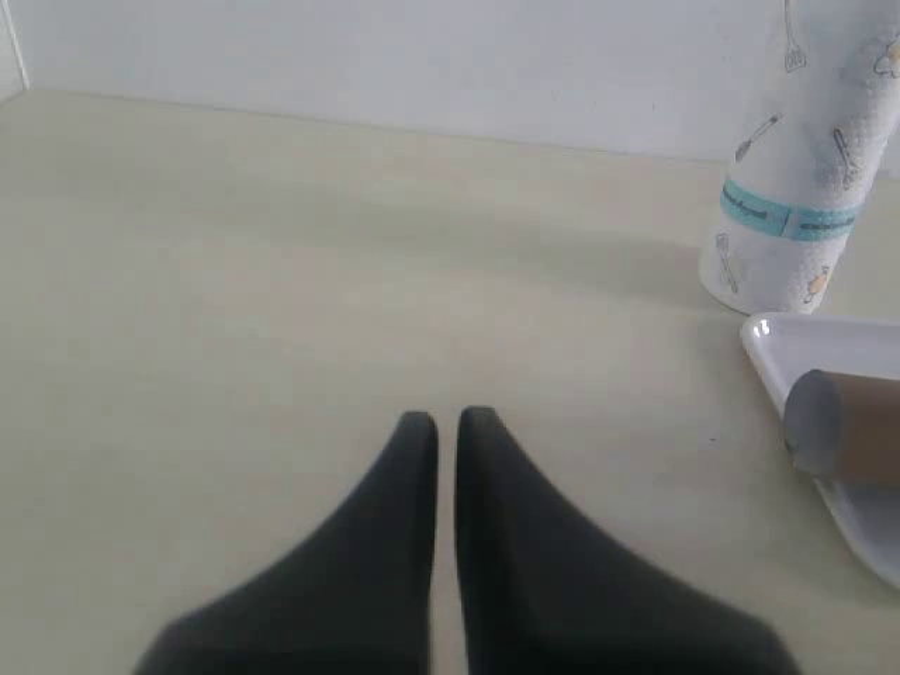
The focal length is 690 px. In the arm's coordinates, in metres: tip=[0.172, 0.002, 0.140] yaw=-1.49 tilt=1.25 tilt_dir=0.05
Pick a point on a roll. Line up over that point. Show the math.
Roll: at (800, 156)
Going straight down, the gripper lands: below the picture
Offset right in the picture: about 0.203 m
Offset up in the picture: about 0.284 m
Picture right, in the arm's axes = (cos(yaw), sin(yaw)) = (cos(-1.49), sin(-1.49)) = (0.081, -0.997)
Picture up, in the arm's axes = (-sin(yaw), cos(yaw)) = (0.997, 0.081)
Move = offset right * picture right + offset up * picture up = 0.203 * (0.081, -0.997) + 0.284 * (0.997, 0.081) = (0.300, -0.179) m
Goal = tip + move = (0.172, 0.002) + (0.300, -0.179) = (0.472, -0.177) m
Distance to move = sqrt(0.300^2 + (-0.179)^2) = 0.349 m
Already lined up (within 0.02 m)? 0.349 >= 0.02, so no
